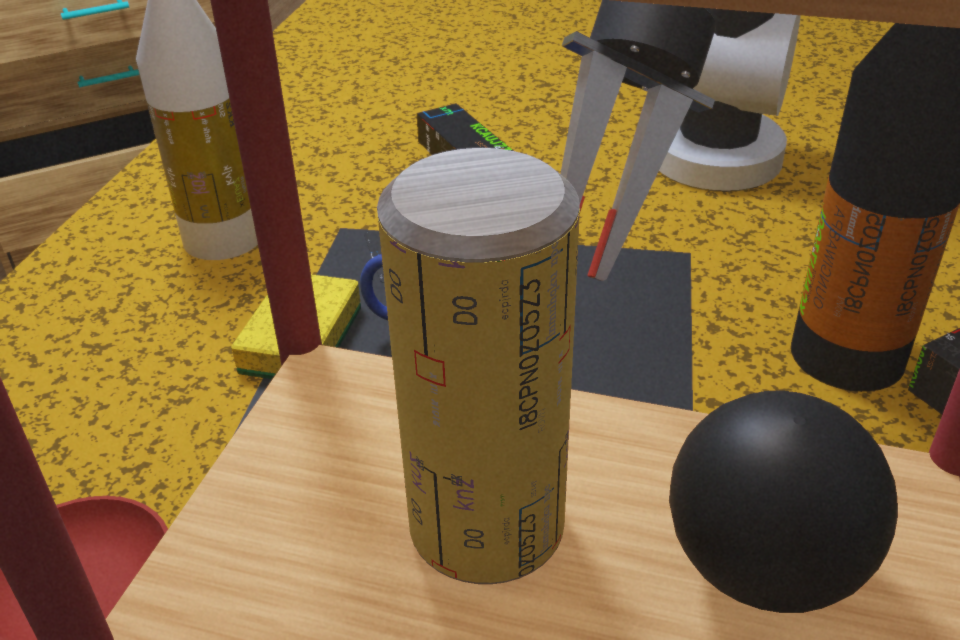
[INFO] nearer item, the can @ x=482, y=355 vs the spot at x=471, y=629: the can @ x=482, y=355
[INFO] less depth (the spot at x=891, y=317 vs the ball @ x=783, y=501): the ball @ x=783, y=501
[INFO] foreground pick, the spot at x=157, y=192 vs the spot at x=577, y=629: the spot at x=577, y=629
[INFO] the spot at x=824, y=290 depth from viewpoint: 0.708 meters
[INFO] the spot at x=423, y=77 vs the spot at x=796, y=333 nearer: the spot at x=796, y=333
